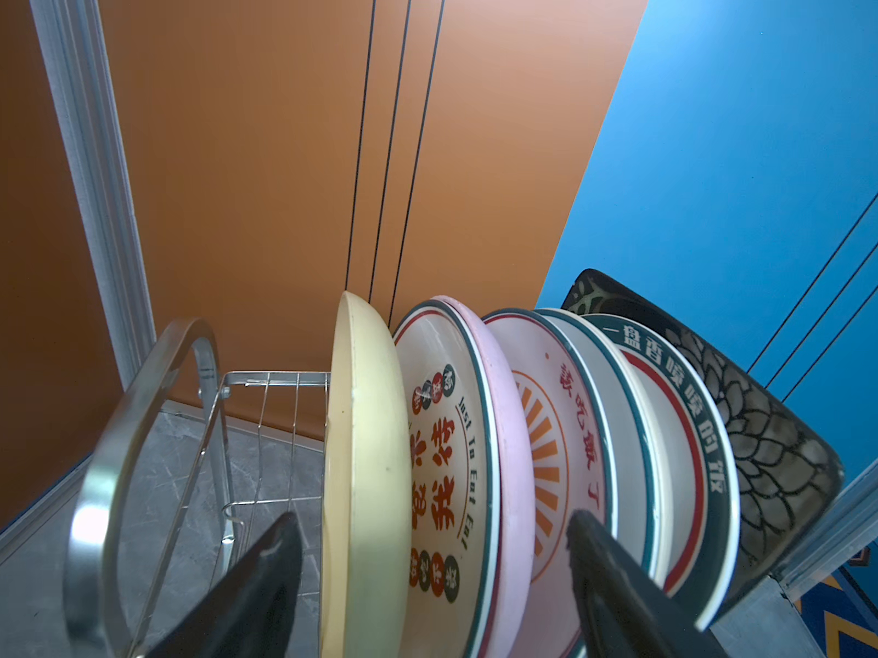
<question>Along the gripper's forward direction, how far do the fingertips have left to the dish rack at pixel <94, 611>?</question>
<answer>1.4 cm</answer>
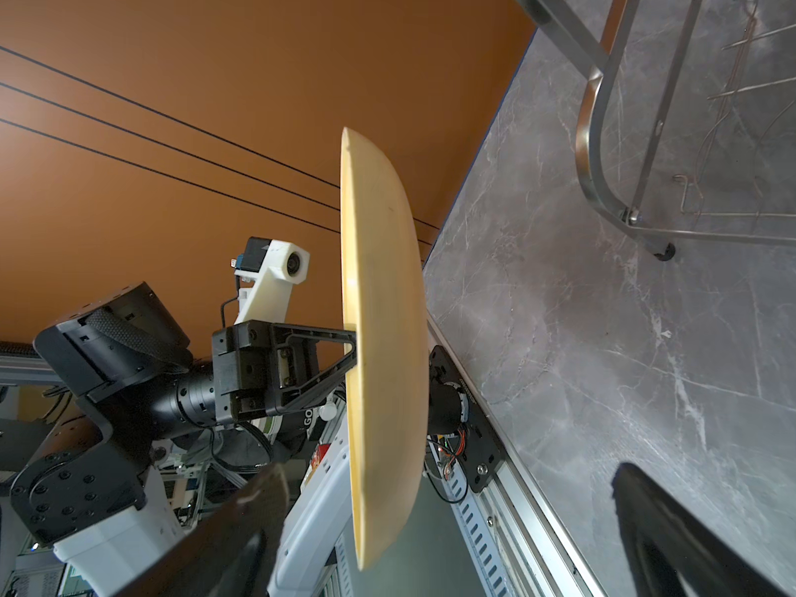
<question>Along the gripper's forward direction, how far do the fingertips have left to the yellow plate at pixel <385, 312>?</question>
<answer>3.1 cm</answer>
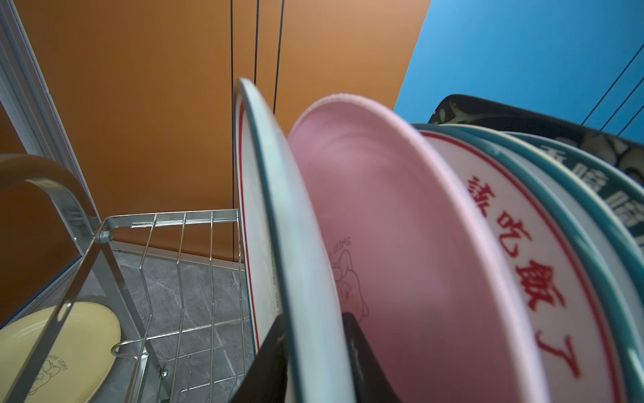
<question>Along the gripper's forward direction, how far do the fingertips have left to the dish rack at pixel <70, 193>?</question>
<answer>7.3 cm</answer>
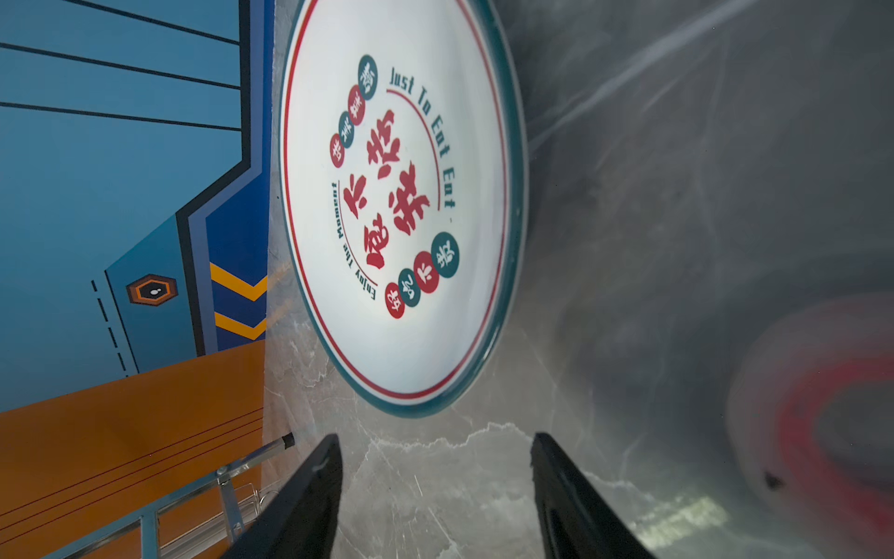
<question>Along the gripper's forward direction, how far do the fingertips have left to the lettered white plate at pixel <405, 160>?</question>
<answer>9.1 cm</answer>
